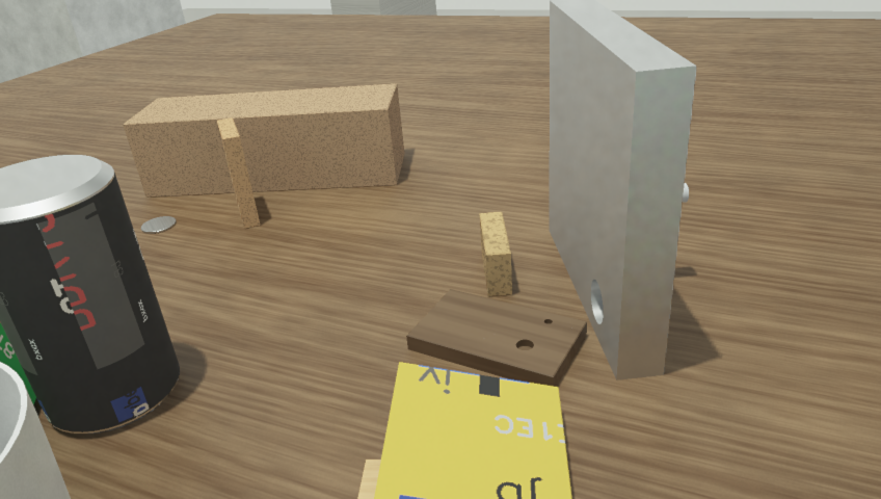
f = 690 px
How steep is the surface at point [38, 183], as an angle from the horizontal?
0°
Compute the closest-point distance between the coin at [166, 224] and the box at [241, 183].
5 cm
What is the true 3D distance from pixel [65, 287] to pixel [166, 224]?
24 cm
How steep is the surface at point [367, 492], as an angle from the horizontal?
0°
